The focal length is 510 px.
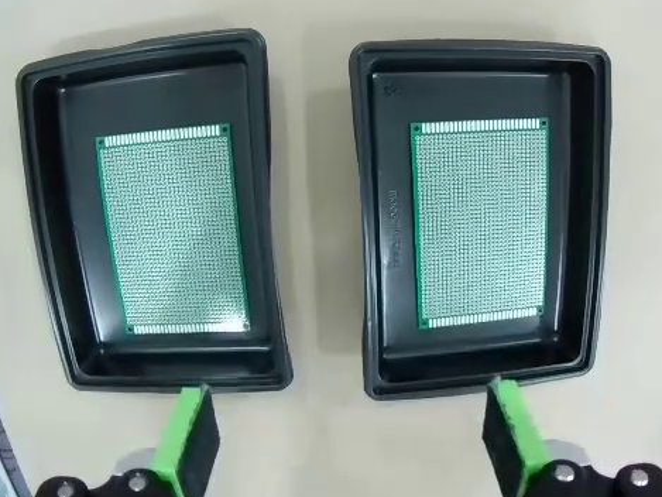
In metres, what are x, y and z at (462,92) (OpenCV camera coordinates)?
(0.070, -0.084, 0.257)

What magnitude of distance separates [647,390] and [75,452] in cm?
42.7

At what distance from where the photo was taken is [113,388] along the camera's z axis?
0.279 metres

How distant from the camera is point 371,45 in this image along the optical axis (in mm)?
225

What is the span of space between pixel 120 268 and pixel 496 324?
228mm

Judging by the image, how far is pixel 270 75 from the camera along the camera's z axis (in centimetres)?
25.6

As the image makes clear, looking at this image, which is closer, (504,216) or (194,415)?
(194,415)

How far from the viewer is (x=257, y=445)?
12.65 inches

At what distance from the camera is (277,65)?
25.5cm

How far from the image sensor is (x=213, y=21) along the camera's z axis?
0.248 meters

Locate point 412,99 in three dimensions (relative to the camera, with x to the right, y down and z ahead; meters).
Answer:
(0.043, -0.079, 0.258)

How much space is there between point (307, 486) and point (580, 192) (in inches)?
10.37

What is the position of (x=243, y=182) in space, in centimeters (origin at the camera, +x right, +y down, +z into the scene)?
(-4.7, -3.5, 26.9)

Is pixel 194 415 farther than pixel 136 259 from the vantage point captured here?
No

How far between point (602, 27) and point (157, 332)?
323 millimetres

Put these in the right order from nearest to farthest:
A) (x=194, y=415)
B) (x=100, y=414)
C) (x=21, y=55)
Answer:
1. (x=194, y=415)
2. (x=21, y=55)
3. (x=100, y=414)

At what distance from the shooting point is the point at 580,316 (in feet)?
0.877

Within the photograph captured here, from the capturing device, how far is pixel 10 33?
0.804 ft

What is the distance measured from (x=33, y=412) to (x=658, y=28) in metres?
0.499

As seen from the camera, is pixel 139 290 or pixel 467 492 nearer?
pixel 139 290

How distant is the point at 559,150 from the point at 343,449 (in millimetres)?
233

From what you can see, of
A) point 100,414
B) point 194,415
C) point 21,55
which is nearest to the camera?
point 194,415

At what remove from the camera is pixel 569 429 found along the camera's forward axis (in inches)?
12.64
